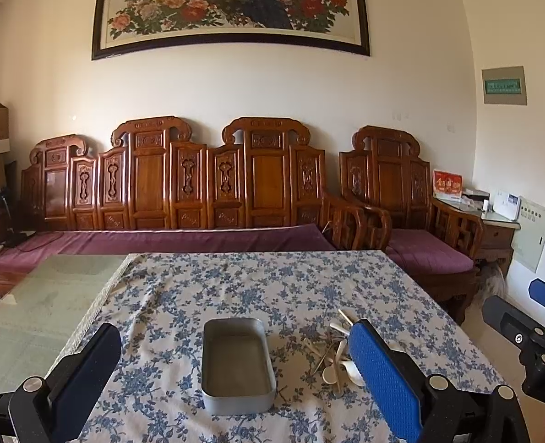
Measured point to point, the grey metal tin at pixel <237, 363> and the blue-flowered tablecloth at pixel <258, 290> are 29cm apart.
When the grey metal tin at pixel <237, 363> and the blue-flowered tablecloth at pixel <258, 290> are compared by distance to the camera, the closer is the grey metal tin.
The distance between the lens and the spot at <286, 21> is 147cm.
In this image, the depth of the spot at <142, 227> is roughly 159cm.
